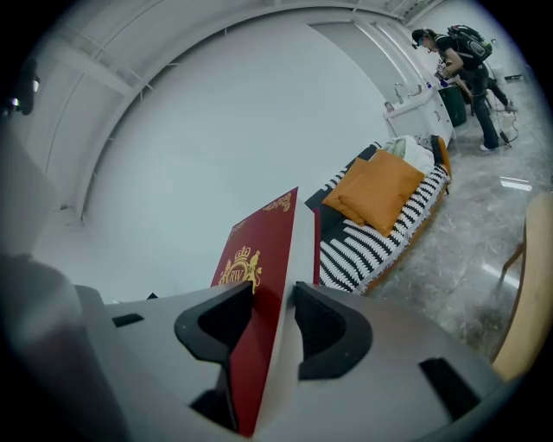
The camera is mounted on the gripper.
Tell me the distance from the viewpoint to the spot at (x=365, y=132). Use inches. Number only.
37.3
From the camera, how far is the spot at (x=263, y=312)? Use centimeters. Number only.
9.0
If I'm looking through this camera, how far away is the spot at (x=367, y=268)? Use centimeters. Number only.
55.4
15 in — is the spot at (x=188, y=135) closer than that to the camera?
no
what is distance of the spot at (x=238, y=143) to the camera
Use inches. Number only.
35.5
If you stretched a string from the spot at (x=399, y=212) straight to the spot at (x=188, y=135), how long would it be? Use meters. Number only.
1.567
